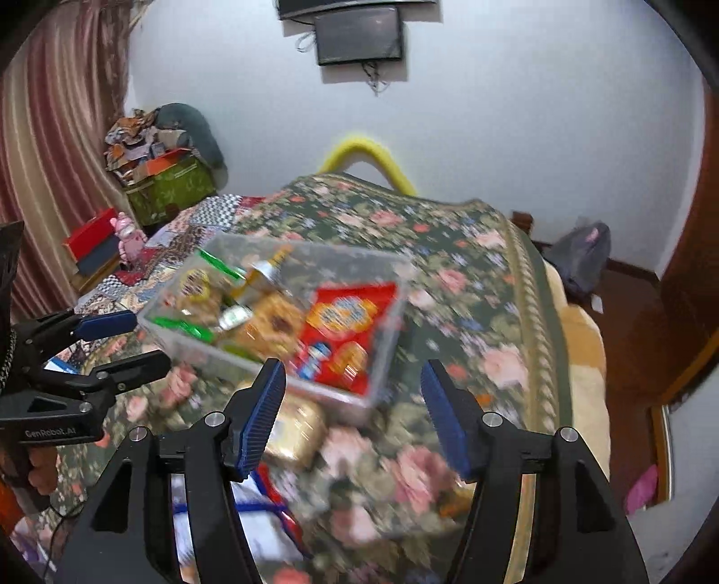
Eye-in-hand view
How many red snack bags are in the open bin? Just one.
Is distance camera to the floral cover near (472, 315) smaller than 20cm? nope
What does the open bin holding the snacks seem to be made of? It seems to be made of clear plastic.
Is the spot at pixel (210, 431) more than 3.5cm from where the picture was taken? yep
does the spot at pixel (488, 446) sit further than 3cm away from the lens yep
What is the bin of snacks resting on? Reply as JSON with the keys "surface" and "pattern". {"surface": "fabric cover", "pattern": "floral"}
